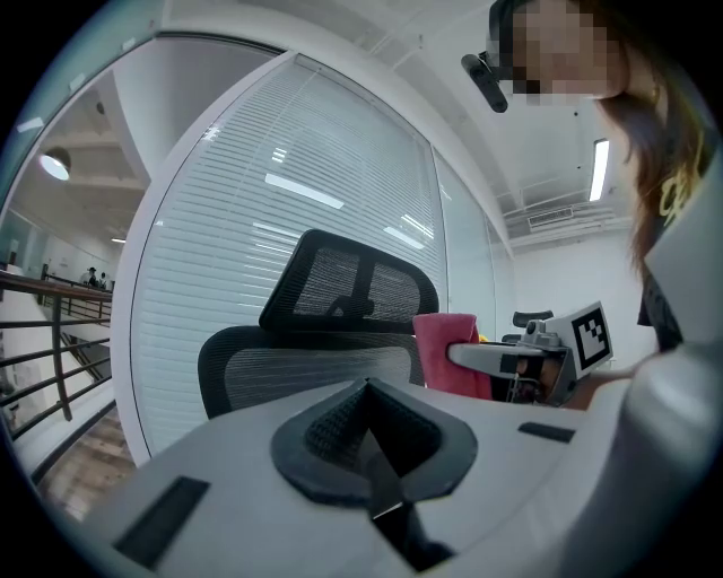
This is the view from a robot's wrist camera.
the pink cloth at 435,338 distance from lens (inches): 7.4
closer to viewer pixel 446,388 vs pixel 429,147: pixel 446,388
lens-to-pixel 499,357 distance (inches): 5.3
camera distance pixel 229,280 minus pixel 424,340 (inches): 4.2
farther from viewpoint pixel 445,145 vs pixel 472,176: pixel 472,176
the pink cloth at 435,338 to pixel 445,145 dist (inches): 75.2
